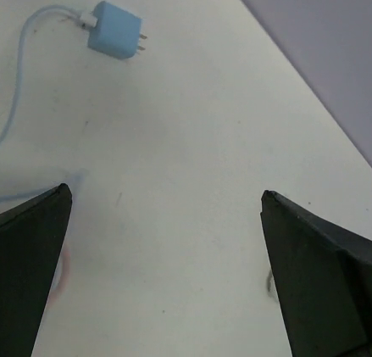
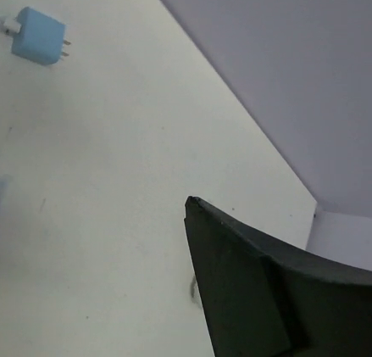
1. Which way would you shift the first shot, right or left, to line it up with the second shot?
Left
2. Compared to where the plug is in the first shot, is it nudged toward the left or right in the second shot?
Left
